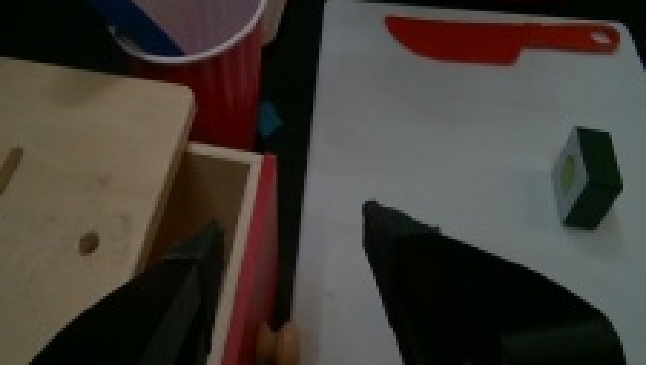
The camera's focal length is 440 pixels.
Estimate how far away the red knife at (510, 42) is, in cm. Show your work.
Physical size ≈ 17.4 cm
Opposite edges: (397, 39), (615, 46)
Apparent size = √((615 - 397)² + (46 - 39)²) = 218 px
Depth = focal length × physical size / apparent size = 440 × 17.4 / 218 = 35.1 cm
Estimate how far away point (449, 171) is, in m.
0.301
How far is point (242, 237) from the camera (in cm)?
17.4
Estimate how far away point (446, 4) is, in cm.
38.7
